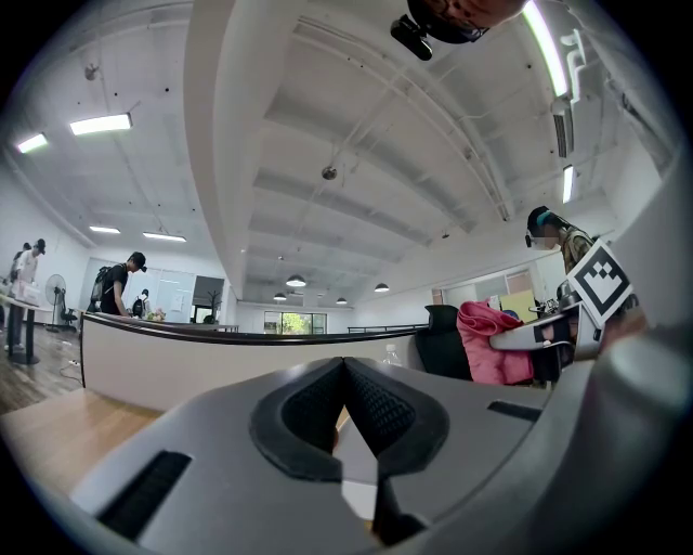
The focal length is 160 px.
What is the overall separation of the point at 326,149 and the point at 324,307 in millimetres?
5373

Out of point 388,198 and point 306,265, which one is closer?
point 388,198

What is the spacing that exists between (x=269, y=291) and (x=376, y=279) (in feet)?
14.443

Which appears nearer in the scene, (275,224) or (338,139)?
(338,139)

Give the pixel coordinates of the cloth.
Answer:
[485,347]

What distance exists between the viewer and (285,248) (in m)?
5.012

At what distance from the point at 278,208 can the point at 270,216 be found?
39.5 cm

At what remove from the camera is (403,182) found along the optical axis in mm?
2709

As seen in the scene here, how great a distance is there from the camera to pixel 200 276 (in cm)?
375.9

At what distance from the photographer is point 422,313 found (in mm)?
5342

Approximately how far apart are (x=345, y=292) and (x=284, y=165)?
5300 mm

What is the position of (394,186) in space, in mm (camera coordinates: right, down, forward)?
(1077, -1868, 3018)

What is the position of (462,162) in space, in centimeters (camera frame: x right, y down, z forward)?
(216.7, -208.2, 217.2)

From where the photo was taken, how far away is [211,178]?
3.345 ft

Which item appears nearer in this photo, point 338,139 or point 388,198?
point 338,139

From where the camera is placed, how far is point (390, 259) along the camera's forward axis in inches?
233.83

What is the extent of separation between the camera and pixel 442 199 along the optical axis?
3.281 metres

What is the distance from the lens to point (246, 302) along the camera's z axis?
18.571ft
